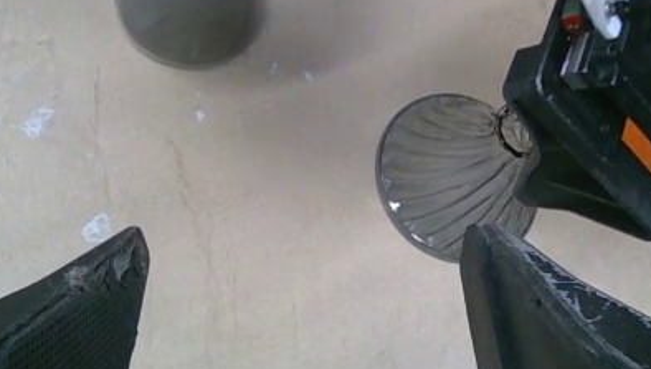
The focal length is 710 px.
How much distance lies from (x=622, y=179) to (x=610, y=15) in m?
0.067

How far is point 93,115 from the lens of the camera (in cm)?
40.1

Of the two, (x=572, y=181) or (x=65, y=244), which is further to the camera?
(x=65, y=244)

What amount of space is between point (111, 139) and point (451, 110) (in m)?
0.209

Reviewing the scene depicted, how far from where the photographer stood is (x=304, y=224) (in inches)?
16.24

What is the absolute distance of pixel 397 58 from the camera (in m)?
0.457

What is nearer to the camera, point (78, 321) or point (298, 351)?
point (78, 321)

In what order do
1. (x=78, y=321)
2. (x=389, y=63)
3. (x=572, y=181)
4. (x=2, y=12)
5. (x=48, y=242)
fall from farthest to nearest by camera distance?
(x=389, y=63) → (x=2, y=12) → (x=48, y=242) → (x=572, y=181) → (x=78, y=321)

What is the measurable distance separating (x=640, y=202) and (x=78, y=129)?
0.290 m

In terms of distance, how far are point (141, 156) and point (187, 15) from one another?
0.092 meters

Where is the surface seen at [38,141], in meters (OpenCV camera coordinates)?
(-0.155, -0.024, 0.391)

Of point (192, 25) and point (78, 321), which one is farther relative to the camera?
point (192, 25)

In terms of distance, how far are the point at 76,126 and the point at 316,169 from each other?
13.7 cm

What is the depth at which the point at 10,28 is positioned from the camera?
1.322 ft

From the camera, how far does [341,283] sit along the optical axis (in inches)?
16.08

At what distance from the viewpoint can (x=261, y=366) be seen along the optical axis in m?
0.387

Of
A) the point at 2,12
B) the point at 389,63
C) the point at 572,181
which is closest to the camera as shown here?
the point at 572,181

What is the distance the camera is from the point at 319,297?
0.403m

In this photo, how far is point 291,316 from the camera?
39.7 cm

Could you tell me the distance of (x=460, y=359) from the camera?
0.412m

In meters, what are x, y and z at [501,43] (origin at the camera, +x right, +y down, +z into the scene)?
(0.122, -0.097, 0.479)

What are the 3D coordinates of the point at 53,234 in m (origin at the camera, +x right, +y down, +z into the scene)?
(-0.142, 0.025, 0.380)

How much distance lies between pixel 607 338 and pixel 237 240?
1.051 feet
